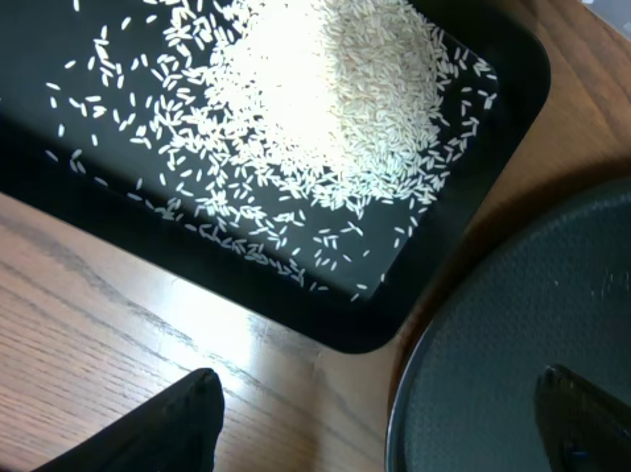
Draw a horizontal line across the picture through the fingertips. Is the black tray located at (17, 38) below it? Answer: No.
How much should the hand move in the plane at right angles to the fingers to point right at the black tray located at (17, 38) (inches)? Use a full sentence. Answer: Centering the claw on the black tray located at (17, 38) means moving it 6.9 in left and 2.7 in up.
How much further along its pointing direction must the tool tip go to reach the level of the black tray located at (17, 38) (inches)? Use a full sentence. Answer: Ignoring sideways offset, the black tray located at (17, 38) is ahead of the fingertips along the tool axis by 6.2 in.
